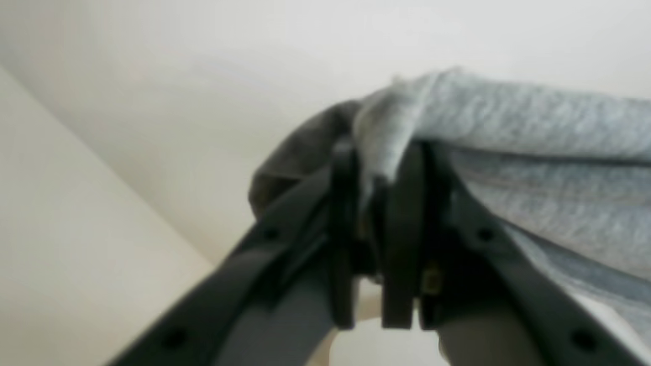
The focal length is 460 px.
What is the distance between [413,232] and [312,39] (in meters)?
0.447

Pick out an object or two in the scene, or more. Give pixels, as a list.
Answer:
- t-shirt (637, 194)

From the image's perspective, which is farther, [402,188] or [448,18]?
[448,18]

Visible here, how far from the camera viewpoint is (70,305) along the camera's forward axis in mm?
598

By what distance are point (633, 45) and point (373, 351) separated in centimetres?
57.6

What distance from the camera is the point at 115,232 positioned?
26.45 inches

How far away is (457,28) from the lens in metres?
0.468

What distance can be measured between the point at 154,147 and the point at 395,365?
18.91 inches

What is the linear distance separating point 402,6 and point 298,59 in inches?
5.17

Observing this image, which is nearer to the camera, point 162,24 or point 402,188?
point 402,188

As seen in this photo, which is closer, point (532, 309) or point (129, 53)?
point (532, 309)

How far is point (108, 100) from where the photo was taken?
2.004 ft

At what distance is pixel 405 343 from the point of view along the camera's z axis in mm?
725

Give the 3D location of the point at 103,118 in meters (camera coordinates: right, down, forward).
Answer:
(-0.282, -0.082, 0.631)

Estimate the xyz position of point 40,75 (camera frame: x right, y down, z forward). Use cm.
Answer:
(-34.1, -13.0, 60.3)

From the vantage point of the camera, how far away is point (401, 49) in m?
0.495

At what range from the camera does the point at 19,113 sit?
1.992 ft

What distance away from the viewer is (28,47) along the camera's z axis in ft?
1.897
